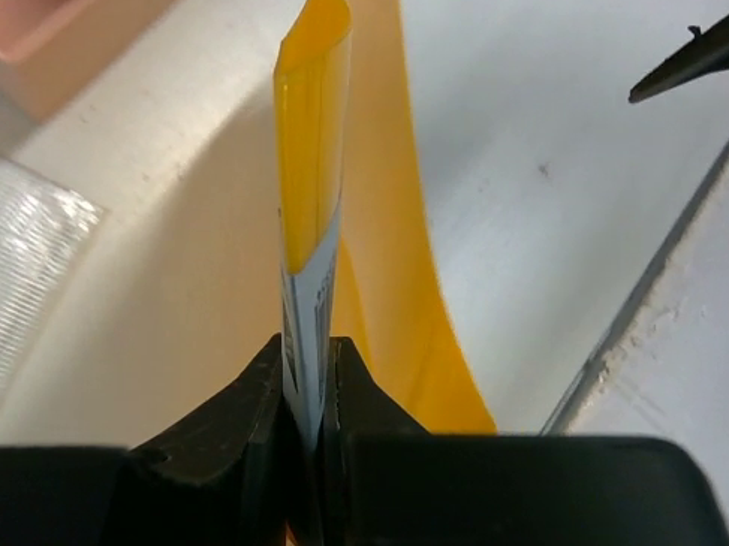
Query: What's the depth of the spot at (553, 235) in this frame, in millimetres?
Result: 422
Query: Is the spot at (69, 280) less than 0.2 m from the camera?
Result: No
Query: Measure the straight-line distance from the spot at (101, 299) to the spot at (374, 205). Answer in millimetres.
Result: 167
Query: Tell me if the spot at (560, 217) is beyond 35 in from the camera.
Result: No
